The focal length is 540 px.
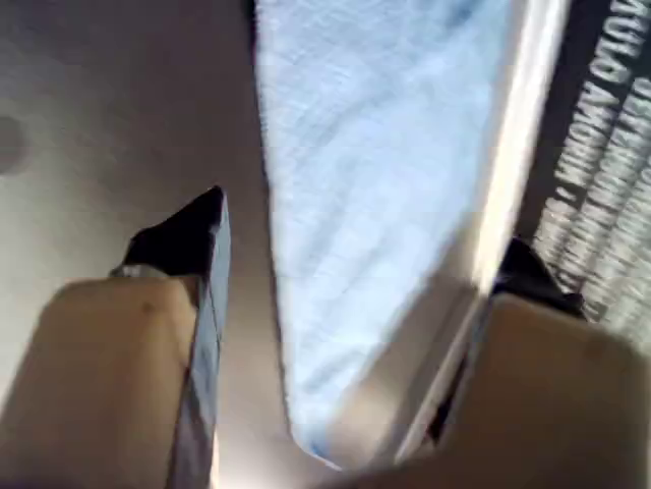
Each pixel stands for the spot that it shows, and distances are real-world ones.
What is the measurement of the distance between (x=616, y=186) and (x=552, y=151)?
0.086 metres

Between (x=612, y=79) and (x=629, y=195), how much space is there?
16.2 cm

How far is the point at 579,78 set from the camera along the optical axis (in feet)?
1.857

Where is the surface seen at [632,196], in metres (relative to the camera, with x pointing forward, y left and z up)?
(0.641, -0.399, 0.068)

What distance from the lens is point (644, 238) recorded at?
67.8 cm

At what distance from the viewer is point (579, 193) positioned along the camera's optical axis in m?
0.683

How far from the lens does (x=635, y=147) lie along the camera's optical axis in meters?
0.590

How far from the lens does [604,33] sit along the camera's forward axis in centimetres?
51.6

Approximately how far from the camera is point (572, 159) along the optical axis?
2.130ft

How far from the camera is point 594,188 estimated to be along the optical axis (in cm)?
66.3

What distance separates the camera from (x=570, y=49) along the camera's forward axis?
1.795ft

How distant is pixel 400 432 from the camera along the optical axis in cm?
68.3

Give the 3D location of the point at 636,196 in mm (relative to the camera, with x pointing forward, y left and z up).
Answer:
(637, -402, 68)

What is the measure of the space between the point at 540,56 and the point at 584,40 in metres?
0.068

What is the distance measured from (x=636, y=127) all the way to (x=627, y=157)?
0.043 meters

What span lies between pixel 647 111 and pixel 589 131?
63mm

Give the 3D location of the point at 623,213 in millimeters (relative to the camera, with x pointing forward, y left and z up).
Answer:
(667, -404, 49)
